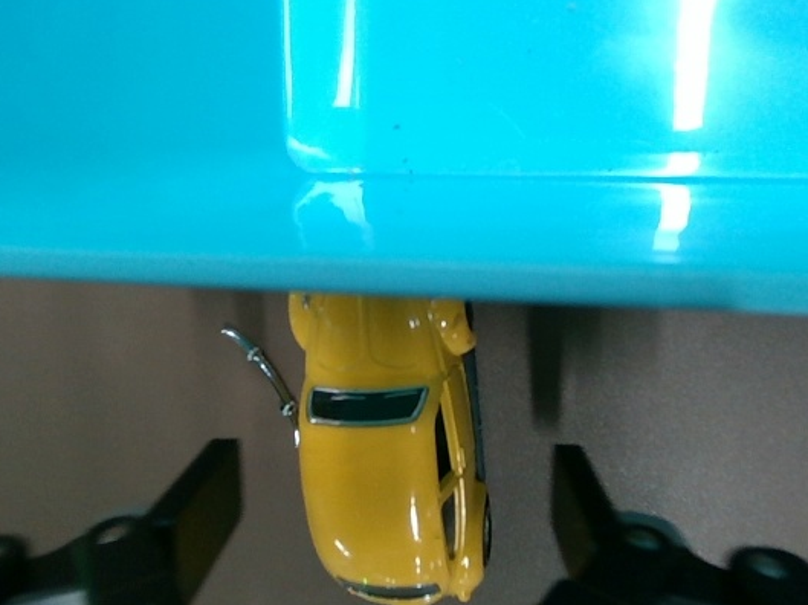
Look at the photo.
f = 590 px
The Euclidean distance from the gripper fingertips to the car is 2.6 centimeters.
